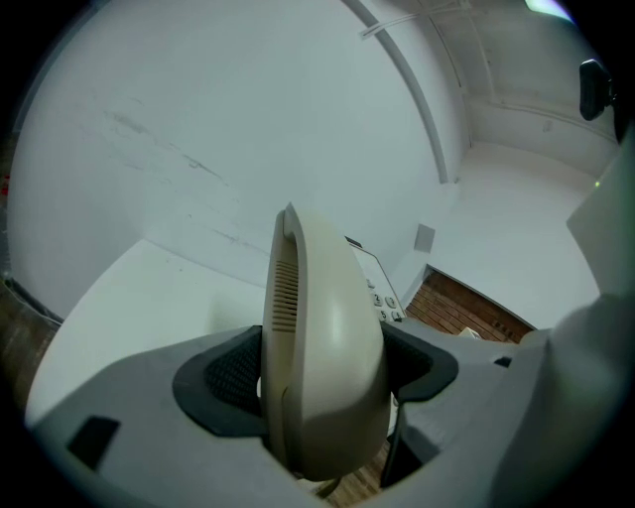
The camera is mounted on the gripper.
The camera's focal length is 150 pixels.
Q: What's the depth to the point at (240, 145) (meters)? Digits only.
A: 0.377
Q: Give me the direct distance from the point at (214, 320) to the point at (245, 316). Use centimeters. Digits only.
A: 10.1
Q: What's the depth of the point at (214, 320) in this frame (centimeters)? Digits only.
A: 31.5
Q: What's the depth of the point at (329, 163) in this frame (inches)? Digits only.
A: 21.5
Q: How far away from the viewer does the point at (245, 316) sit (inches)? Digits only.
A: 15.9
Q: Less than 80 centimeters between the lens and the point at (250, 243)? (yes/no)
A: yes
